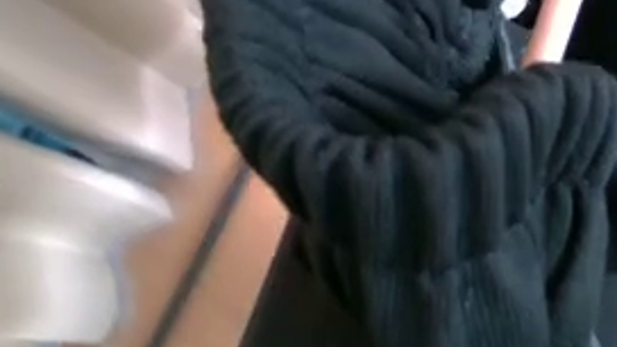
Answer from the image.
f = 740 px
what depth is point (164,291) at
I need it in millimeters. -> 1321 millimeters
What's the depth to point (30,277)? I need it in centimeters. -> 108.5 centimeters
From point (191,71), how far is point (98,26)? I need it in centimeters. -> 27.9 centimeters
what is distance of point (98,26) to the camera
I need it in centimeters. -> 98.0 centimeters
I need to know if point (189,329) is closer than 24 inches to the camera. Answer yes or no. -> no
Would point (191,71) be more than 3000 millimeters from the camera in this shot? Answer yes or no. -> no
